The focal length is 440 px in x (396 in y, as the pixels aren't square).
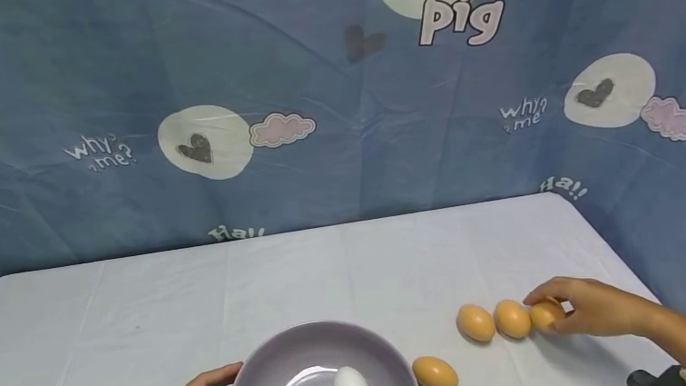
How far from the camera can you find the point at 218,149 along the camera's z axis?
60.2cm

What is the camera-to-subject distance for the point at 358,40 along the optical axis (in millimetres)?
569

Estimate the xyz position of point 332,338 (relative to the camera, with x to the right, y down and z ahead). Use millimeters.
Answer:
(-12, 186, 491)

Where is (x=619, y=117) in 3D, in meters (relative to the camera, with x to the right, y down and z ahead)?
(0.418, -0.125, 0.694)

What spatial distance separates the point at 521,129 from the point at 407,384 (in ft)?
1.481

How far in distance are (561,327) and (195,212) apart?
544mm

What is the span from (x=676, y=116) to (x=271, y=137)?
21.51 inches

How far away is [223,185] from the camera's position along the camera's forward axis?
0.661 metres

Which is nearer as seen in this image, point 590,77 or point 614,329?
point 614,329

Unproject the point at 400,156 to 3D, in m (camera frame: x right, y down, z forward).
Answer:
(0.090, -0.063, 0.707)

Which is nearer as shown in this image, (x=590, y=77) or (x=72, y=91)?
(x=72, y=91)

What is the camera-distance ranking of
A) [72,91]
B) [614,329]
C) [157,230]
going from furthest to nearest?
[157,230] > [72,91] > [614,329]

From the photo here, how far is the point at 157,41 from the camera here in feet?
1.595

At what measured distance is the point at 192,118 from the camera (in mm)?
546

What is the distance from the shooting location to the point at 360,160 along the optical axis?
2.275 ft

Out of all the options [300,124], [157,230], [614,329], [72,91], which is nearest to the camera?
[614,329]

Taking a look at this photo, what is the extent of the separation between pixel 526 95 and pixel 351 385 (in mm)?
494

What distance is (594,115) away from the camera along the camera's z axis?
71.6 centimetres

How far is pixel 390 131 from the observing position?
2.212ft

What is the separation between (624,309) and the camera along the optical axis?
0.456 meters

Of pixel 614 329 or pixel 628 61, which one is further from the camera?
pixel 628 61

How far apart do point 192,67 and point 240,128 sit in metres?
0.105

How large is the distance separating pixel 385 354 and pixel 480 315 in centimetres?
16.8
